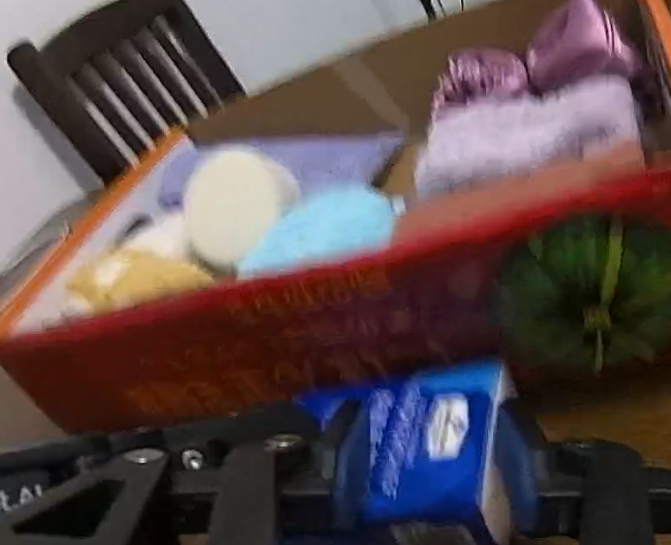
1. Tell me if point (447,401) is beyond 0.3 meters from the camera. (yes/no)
no
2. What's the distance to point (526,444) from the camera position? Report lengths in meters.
approx. 0.105 meters
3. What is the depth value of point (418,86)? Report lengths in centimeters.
approx. 37.8 centimeters
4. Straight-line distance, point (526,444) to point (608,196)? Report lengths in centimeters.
approx. 6.6 centimeters
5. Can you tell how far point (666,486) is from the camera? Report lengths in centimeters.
approx. 8.3 centimeters
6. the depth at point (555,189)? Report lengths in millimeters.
approx. 211 millimeters
